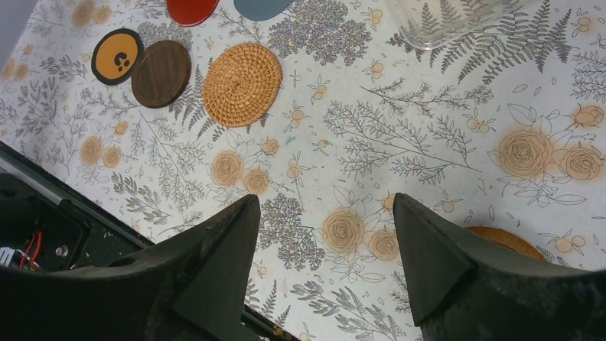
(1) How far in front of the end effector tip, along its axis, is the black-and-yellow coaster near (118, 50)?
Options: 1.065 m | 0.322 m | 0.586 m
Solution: 0.322 m
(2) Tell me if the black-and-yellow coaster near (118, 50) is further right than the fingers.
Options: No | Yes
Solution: No
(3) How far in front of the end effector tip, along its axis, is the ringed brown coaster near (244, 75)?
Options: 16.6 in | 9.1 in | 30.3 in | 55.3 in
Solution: 9.1 in
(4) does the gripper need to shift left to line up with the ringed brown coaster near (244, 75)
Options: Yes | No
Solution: Yes
